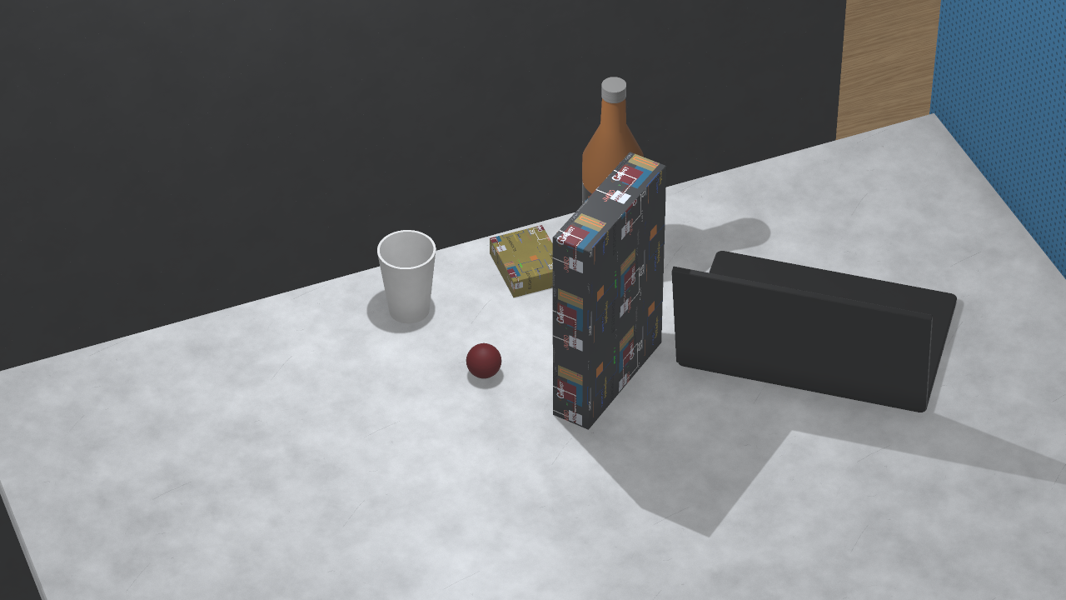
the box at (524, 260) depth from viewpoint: 13 feet
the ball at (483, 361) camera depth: 13 feet
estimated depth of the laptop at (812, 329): 12 feet
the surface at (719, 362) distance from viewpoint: 13 feet
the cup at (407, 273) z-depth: 13 feet
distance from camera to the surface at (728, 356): 13 feet
